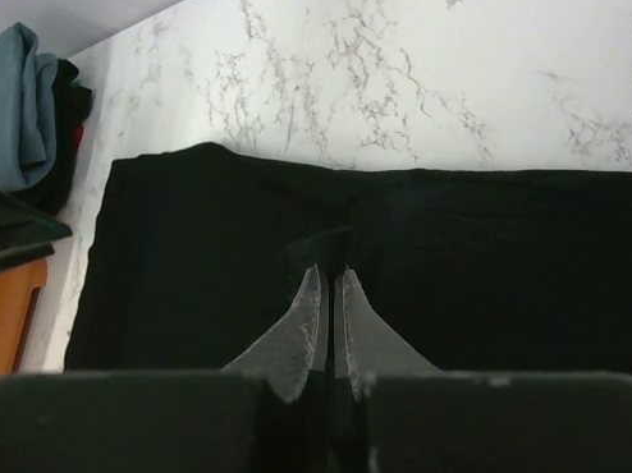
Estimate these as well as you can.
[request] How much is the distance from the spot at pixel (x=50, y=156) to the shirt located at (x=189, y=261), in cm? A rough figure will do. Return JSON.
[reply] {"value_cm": 31}
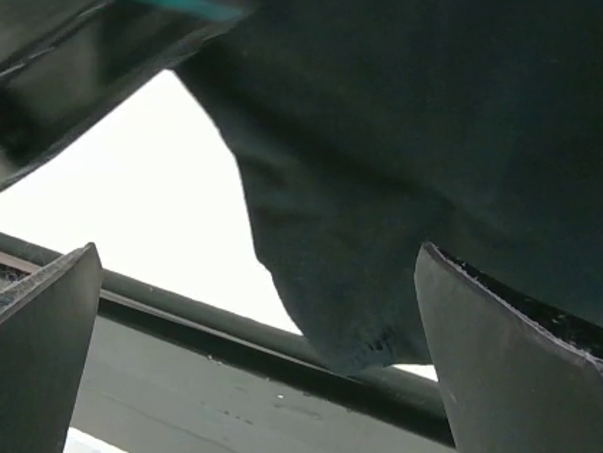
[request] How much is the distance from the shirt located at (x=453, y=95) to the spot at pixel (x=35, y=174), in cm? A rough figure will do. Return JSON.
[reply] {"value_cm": 23}
